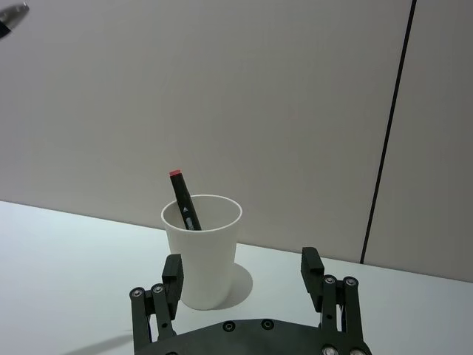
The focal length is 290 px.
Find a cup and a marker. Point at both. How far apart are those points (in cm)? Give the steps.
Cup: pixel (205, 249), depth ≈ 28.8 cm
Marker: pixel (182, 196), depth ≈ 33.5 cm
Difference across the image ≈ 5.9 cm
Depth difference = 33.5 - 28.8 = 4.7 cm
Distance = sqrt(difference across the image^2 + depth difference^2) = sqrt(5.9^2 + 4.7^2) = 7.5 cm
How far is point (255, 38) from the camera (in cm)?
34.6
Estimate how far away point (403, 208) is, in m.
0.37
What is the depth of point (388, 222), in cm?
38.6
